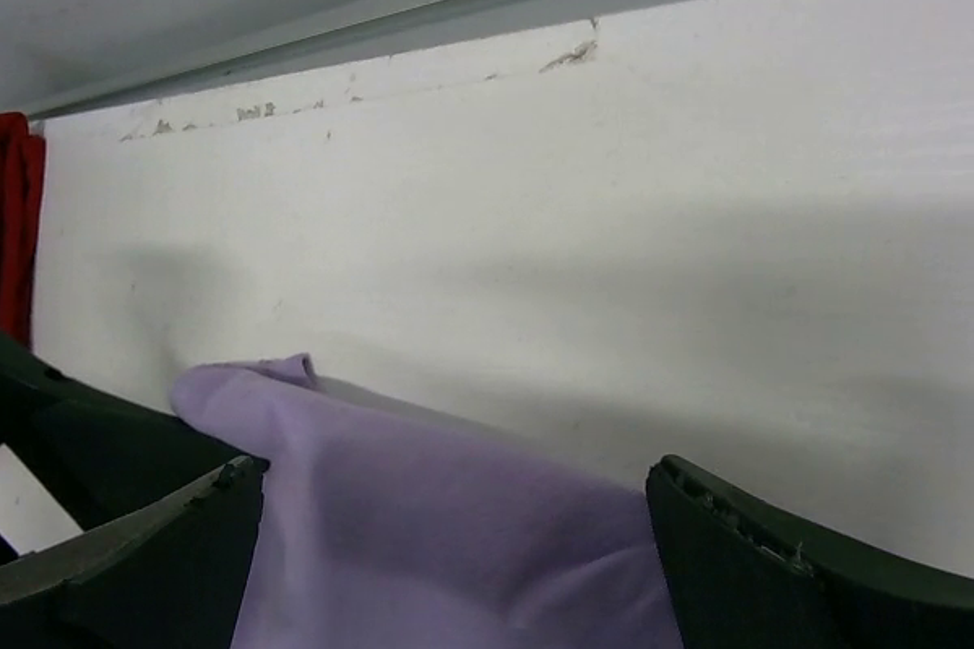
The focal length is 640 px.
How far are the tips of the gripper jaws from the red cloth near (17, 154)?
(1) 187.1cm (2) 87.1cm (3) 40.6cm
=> (3)
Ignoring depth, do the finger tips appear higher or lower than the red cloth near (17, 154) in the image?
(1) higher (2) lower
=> (2)
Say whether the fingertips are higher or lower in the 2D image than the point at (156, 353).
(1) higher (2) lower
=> (2)
